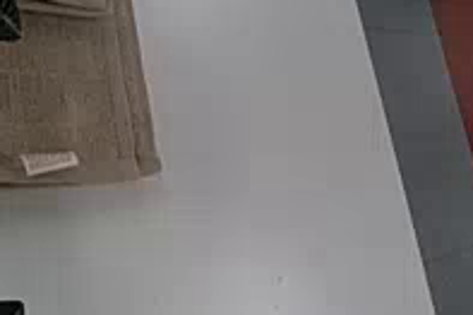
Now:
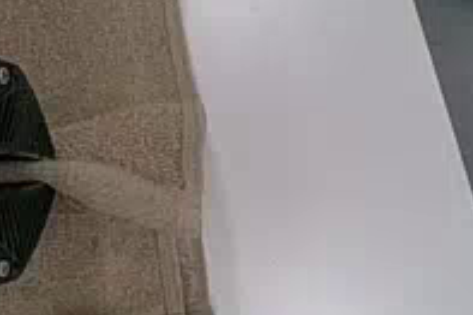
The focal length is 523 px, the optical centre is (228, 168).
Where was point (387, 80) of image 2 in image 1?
[323, 51]
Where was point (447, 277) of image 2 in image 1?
[366, 216]
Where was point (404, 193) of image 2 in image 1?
[334, 146]
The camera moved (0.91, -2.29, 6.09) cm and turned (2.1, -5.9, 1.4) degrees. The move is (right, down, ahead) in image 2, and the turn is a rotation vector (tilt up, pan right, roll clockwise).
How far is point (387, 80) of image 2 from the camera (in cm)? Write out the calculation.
In image 1: (323, 51)
Lens distortion: small
Corrected for the turn = (323, 51) rotated by (-2.1, 5.9, -1.4) degrees = (376, 65)
Shift in y = 65 - 80 = -15 px
Pixels from centre = 65 - 168 = -103 px
Depth = (focal length * move down - pixels from centre * move ahead) / shift = (523 * (-2.29) - (-103) * 6.09) / (-15) = (-1197.67 - (-627.27)) / (-15) = -570.4 / (-15) = 38.0 cm
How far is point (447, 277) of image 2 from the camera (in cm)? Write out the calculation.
In image 1: (366, 216)
Lens distortion: small
Corrected for the turn = (366, 216) rotated by (-2.1, 5.9, -1.4) degrees = (428, 233)
Shift in y = 233 - 277 = -44 px
Pixels from centre = 233 - 168 = 65 px
Depth = (focal length * move down - pixels from centre * move ahead) / shift = (523 * (-2.29) - 65 * 6.09) / (-44) = (-1197.67 - 395.85) / (-44) = -1593.52 / (-44) = 36.2 cm
